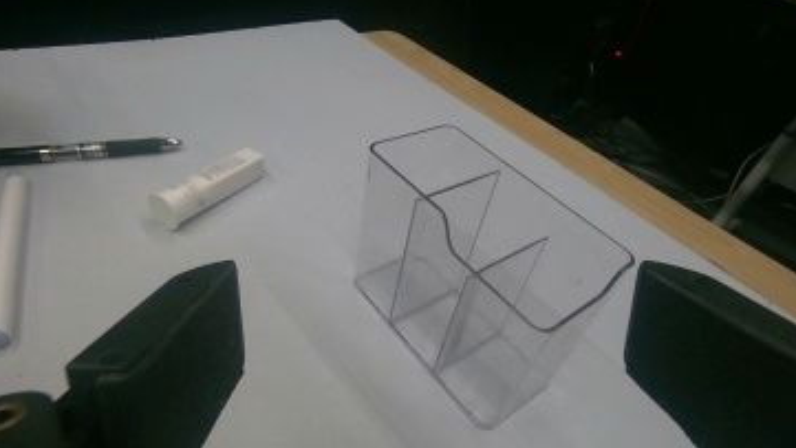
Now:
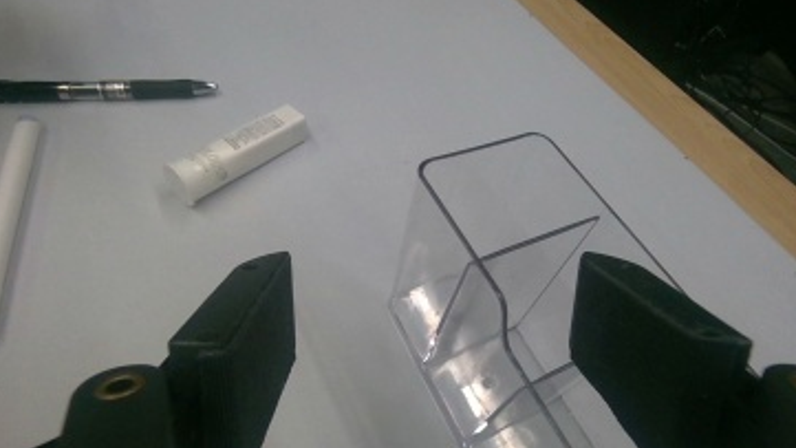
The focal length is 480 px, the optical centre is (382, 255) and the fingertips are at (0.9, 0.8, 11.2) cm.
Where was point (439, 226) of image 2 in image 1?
[392, 182]
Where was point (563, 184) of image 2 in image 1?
[473, 153]
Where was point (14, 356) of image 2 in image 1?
[33, 355]
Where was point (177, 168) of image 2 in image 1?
[163, 195]
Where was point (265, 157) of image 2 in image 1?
[233, 189]
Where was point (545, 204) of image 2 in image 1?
[463, 171]
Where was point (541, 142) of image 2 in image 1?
[453, 130]
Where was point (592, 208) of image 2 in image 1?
[494, 165]
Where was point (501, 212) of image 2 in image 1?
[434, 171]
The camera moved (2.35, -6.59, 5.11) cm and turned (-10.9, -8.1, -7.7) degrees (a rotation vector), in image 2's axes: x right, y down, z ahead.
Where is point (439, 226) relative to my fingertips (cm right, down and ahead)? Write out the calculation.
In image 1: (392, 182)
Lens distortion: small
Without the rotation = (392, 182) rotated by (10.9, 8.1, 7.7) degrees = (480, 90)
Shift in y = 90 - 226 = -136 px
Pixels from centre = 90 - 255 = -165 px
Depth = (focal length · move down - pixels from centre · move ahead) / shift = (480 · (-6.59) - (-165) · 5.11) / (-136) = (-3163.2 - (-843.15)) / (-136) = -2320.05 / (-136) = 17.1 cm
Right of the camera = (x - centre x) · depth / focal length = (439 - 382) · 17.1 / 480 = 2.0 cm
Down from the camera = (y - centre y) · depth / focal length = (226 - 255) · 17.1 / 480 = -1.0 cm
From the fingertips = (right, down, depth) - fingertips = (2.0, -1.0, 17.1) - (0.9, 0.8, 11.2) = (1.1, -1.8, 5.9) cm
Would the fingertips close on that exact spot? no
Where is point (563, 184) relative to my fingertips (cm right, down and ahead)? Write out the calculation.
In image 1: (473, 153)
Lens distortion: small
Without the rotation = (473, 153) rotated by (10.9, 8.1, 7.7) degrees = (575, 66)
Shift in y = 66 - 184 = -118 px
Pixels from centre = 66 - 255 = -189 px
Depth = (focal length · move down - pixels from centre · move ahead) / shift = (480 · (-6.59) - (-189) · 5.11) / (-118) = (-3163.2 - (-965.79)) / (-118) = -2197.41 / (-118) = 18.6 cm
Right of the camera = (x - centre x) · depth / focal length = (563 - 382) · 18.6 / 480 = 7.0 cm
Down from the camera = (y - centre y) · depth / focal length = (184 - 255) · 18.6 / 480 = -2.8 cm
From the fingertips = (right, down, depth) - fingertips = (7.0, -2.8, 18.6) - (0.9, 0.8, 11.2) = (6.1, -3.6, 7.4) cm
Would the fingertips close on that exact spot? no
